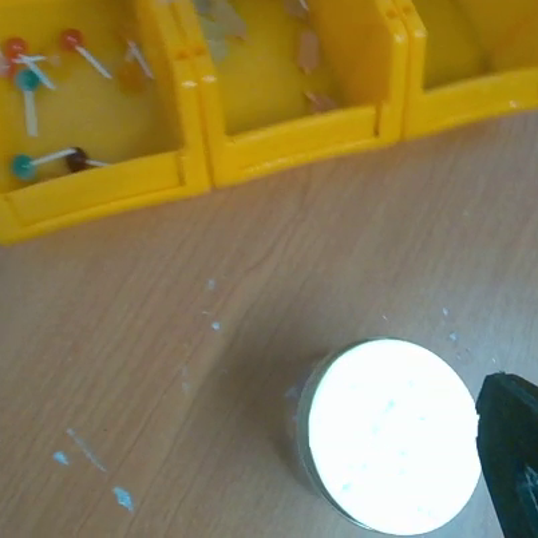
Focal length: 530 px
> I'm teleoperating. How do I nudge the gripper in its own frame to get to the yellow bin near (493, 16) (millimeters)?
182 right, 48 up, 321 forward
